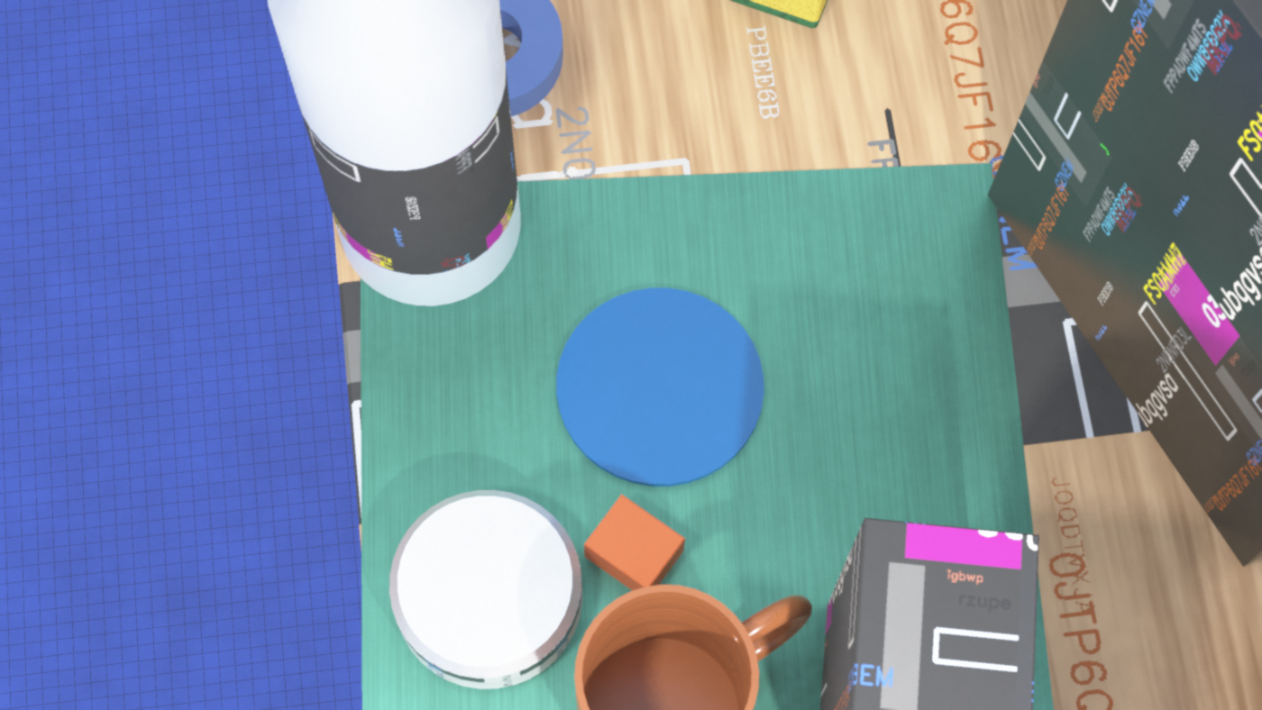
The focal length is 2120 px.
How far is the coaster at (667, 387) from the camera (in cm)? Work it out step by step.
Real size ≈ 9.7 cm
Opposite edges: (556, 387), (763, 387)
Size in pixels = 763 − 556 = 207 px
Distance from the camera = focal length × real size / size in pixels = 2120 × 9.7 / 207 = 99.3 cm
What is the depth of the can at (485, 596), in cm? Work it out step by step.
Real size ≈ 8.8 cm
Opposite edges: (485, 490), (485, 688)
Size in pixels = 688 − 490 = 198 px
Distance from the camera = focal length × real size / size in pixels = 2120 × 8.8 / 198 = 94.2 cm
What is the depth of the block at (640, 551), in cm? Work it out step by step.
Real size ≈ 3.7 cm
Opposite edges: (600, 523), (668, 571)
Size in pixels = √((668 − 600)² + (571 − 523)²) = 83 px
Distance from the camera = focal length × real size / size in pixels = 2120 × 3.7 / 83 = 94.5 cm
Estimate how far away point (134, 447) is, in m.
1.891
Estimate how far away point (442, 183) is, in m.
0.891
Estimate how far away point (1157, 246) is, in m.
0.892
